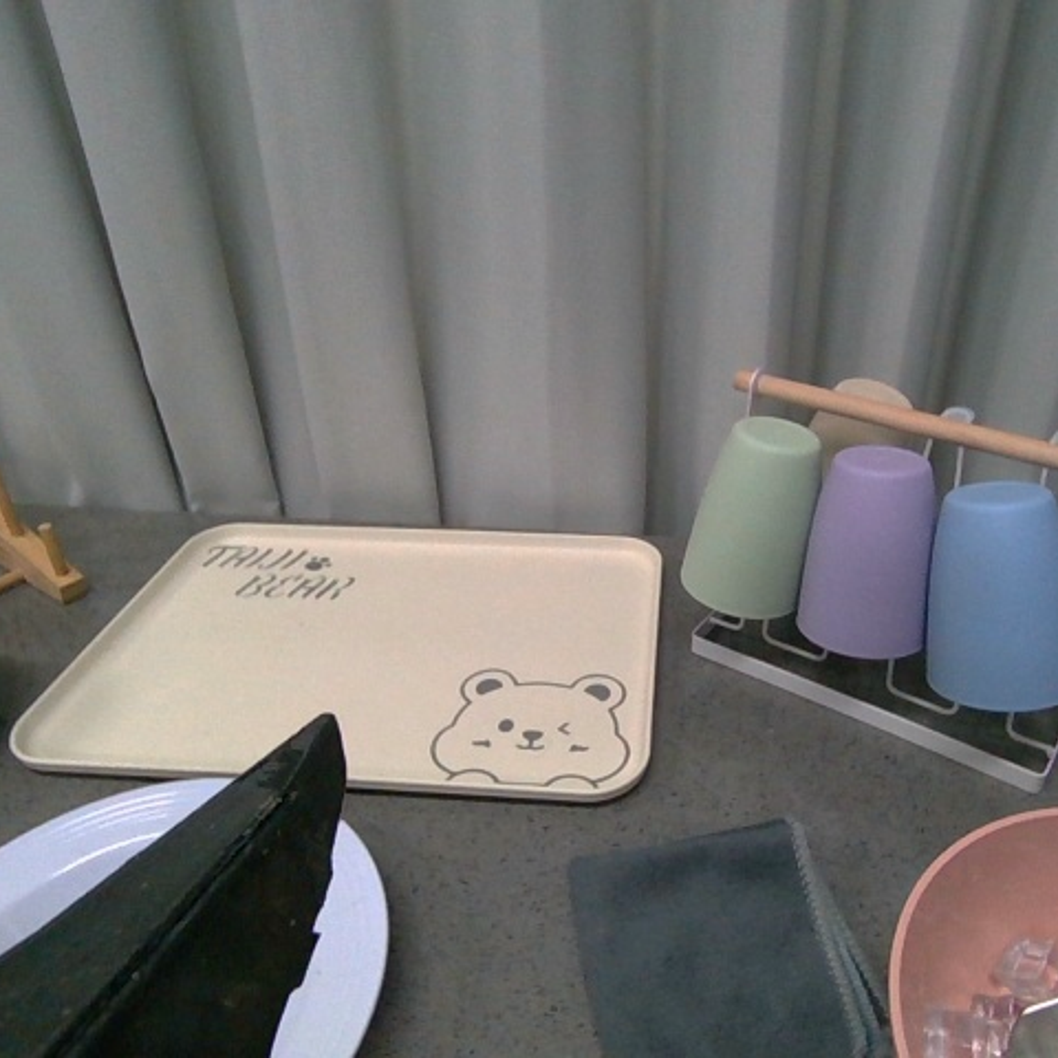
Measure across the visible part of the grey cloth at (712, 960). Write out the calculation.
Real span ≈ 12.2 cm
Edges: (586, 985), (852, 934)
Apparent span = √((852 − 586)² + (985 − 934)²) = 271 px
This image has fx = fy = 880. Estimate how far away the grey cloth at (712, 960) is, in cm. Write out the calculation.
Depth = focal length × real span / apparent span = 880 × 12.2 / 271 = 39.6 cm
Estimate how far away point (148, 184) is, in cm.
60.3
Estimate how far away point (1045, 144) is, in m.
0.598
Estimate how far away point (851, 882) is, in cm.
43.9
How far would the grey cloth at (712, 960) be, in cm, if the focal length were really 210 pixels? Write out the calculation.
Depth = focal length × real span / apparent span = 210 × 12.2 / 271 = 9.5 cm
